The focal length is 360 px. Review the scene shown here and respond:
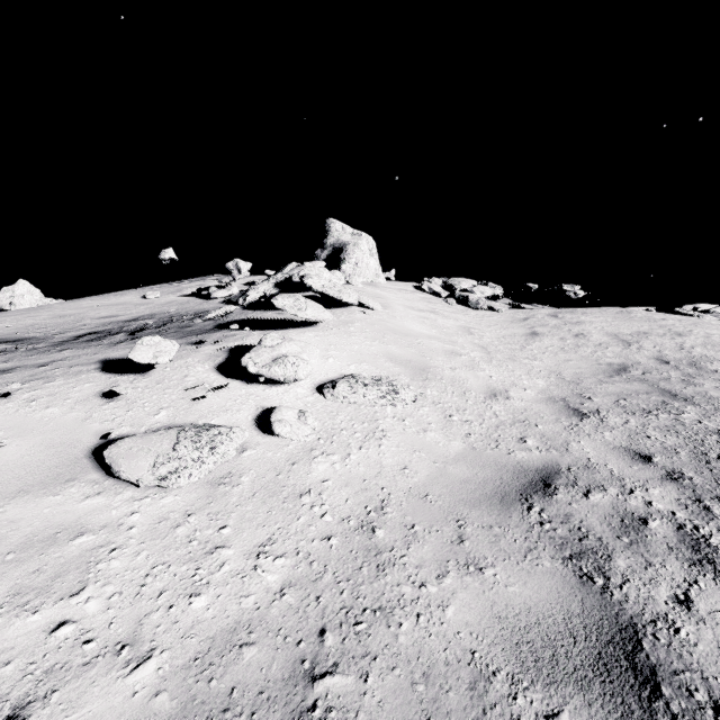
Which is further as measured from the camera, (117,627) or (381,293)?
(381,293)

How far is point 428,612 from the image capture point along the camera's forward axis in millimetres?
1999

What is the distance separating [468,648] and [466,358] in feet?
17.4

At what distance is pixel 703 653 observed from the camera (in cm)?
175

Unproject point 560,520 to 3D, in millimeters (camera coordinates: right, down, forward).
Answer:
(1546, 1234, 2771)

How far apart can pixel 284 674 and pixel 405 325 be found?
6686 millimetres

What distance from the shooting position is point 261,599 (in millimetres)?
2141

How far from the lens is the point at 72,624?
1.93 meters

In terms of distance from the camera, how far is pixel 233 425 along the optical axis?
3.83 metres

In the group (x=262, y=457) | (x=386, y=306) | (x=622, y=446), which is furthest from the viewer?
(x=386, y=306)

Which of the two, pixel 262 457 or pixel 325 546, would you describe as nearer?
pixel 325 546

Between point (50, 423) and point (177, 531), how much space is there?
2.20 m

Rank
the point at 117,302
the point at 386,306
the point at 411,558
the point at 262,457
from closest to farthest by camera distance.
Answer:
the point at 411,558 → the point at 262,457 → the point at 386,306 → the point at 117,302

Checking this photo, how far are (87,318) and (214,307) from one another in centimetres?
297

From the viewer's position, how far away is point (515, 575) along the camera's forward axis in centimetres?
225

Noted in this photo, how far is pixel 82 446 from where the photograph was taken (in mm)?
3398

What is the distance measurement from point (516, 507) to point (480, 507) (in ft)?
0.95

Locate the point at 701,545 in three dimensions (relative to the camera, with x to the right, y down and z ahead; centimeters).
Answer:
(235, 127, 248)

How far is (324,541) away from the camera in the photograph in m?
2.59

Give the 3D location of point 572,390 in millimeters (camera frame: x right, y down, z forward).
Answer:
(3633, 530, 6168)

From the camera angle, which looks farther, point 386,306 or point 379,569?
point 386,306

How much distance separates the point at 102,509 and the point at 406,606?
2.37 meters

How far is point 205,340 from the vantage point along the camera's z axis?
6.28 metres
